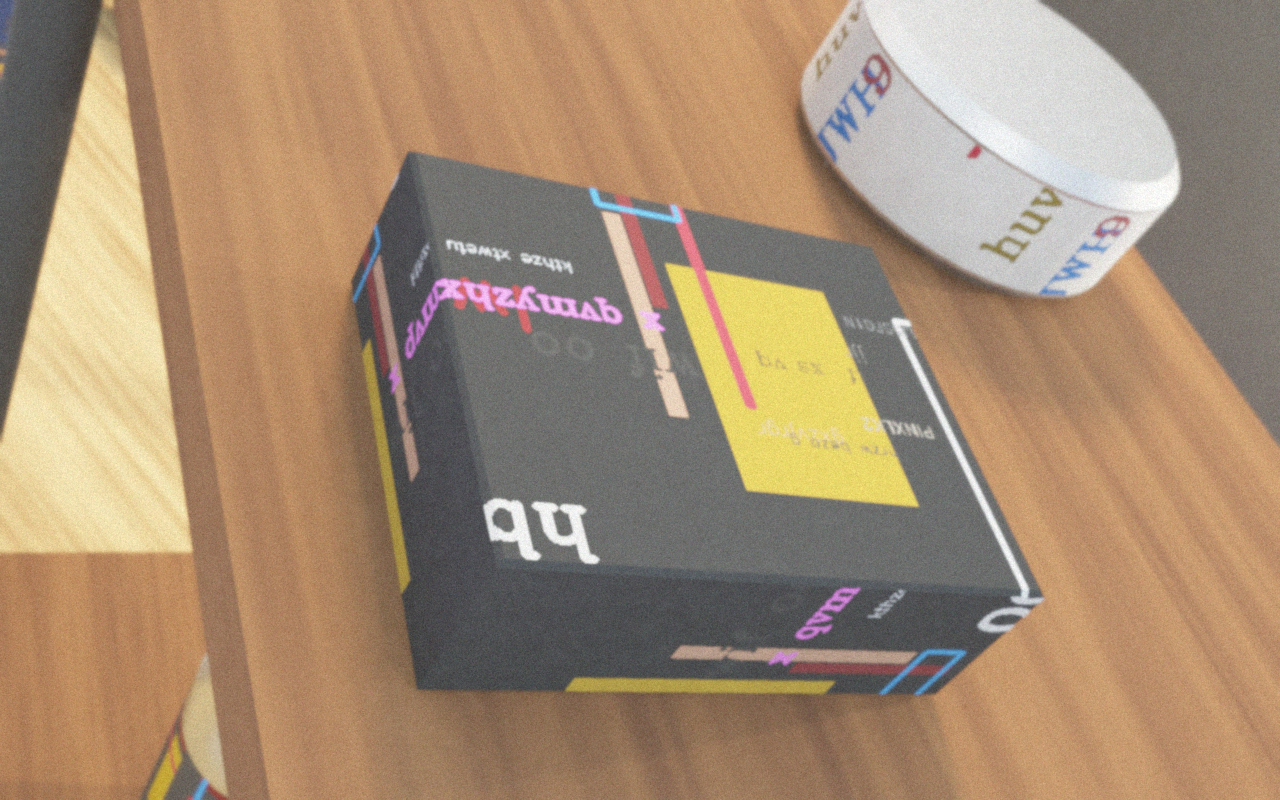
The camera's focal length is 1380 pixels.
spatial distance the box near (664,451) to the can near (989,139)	13.6cm
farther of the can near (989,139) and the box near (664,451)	the can
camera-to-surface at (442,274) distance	18.1cm
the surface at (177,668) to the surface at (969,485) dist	33.8cm
